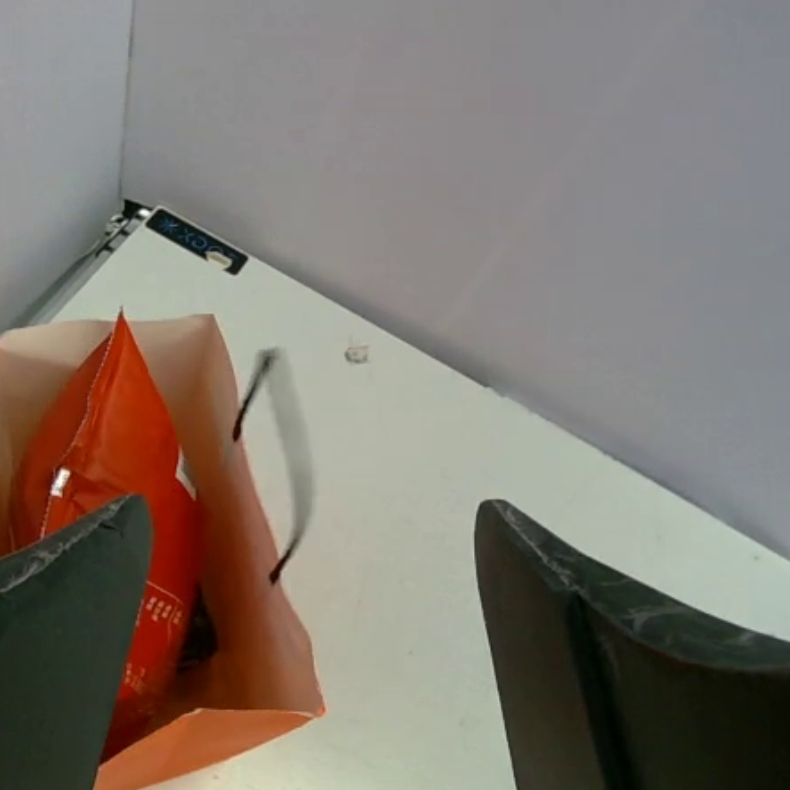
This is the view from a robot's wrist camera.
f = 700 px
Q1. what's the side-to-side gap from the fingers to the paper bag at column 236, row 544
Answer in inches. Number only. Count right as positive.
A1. -1.9

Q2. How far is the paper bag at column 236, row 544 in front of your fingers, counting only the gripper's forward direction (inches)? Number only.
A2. 4.4

